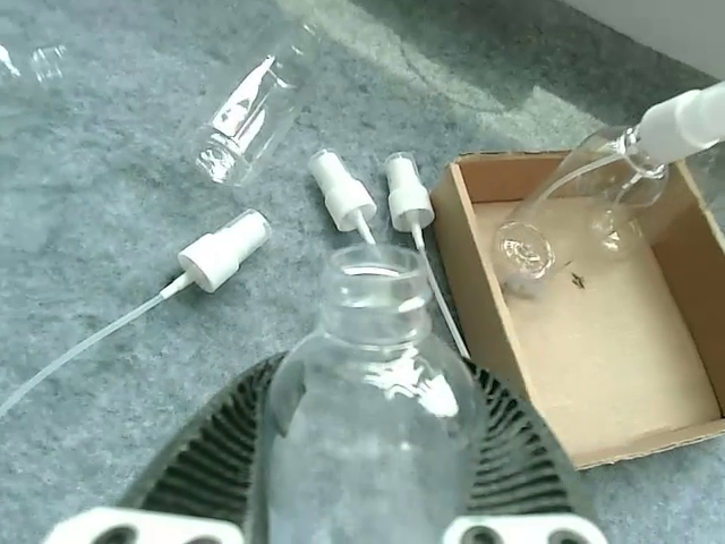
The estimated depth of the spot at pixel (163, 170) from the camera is 26 cm.
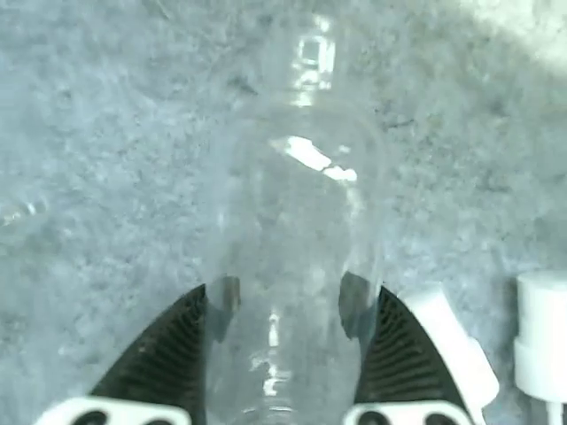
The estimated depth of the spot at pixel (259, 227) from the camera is 13 cm.
